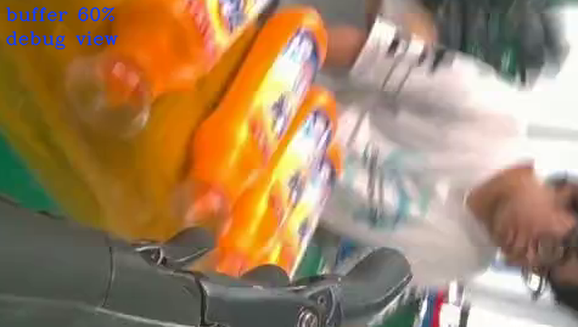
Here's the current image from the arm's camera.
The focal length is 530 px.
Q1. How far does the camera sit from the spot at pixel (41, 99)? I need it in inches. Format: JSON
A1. {"value_in": 14.4}

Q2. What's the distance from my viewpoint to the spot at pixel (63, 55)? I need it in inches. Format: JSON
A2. {"value_in": 14.8}

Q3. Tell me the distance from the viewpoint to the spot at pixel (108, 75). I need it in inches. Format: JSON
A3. {"value_in": 14.7}

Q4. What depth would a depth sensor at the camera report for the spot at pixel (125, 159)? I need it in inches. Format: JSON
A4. {"value_in": 17.8}

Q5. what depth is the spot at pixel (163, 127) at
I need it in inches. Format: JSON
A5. {"value_in": 19.4}

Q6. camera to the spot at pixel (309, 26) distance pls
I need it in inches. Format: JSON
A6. {"value_in": 23.0}

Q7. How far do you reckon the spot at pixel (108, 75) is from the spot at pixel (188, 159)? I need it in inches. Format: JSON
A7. {"value_in": 6.8}

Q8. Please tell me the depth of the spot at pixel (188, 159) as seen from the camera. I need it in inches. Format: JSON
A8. {"value_in": 21.0}

